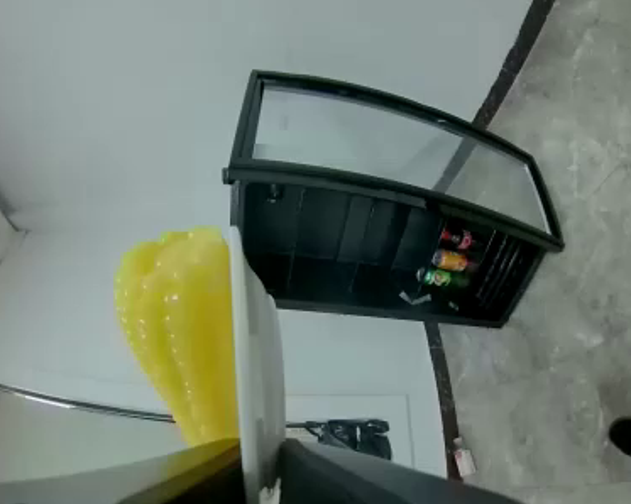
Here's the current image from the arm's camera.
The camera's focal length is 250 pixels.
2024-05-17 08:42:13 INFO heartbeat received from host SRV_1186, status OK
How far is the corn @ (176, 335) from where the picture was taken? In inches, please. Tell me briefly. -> I'd estimate 4 inches.
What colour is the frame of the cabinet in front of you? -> Black.
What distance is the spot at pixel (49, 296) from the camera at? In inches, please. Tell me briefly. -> I'd estimate 37 inches.
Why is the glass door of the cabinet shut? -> It isn't; the door is open.
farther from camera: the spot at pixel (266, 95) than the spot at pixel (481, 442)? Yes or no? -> no
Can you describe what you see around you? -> The view is turned sideways and shows a black glass-door cabinet standing open against a white wall, with a few colourful drink cans inside. Close to me is a yellow, corn-like object against a white dish-like item, near my gripper. The floor is grey and a dark strip runs along the base of the wall.
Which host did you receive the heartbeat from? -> The heartbeat came from host SRV_1186.
